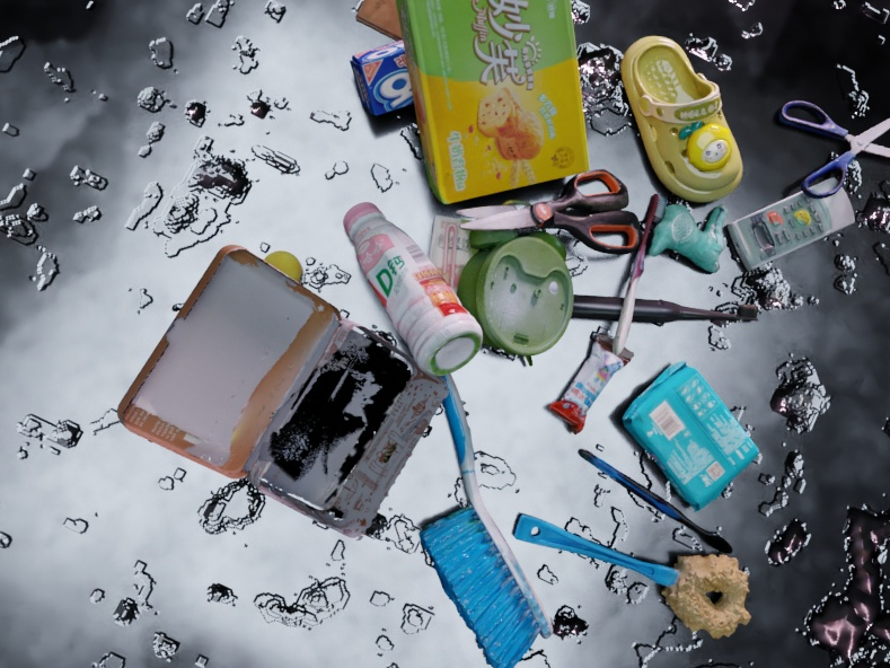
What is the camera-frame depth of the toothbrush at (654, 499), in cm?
106.7
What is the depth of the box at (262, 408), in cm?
93.4
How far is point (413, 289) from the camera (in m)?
0.96
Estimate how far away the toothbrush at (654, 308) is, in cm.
108.0
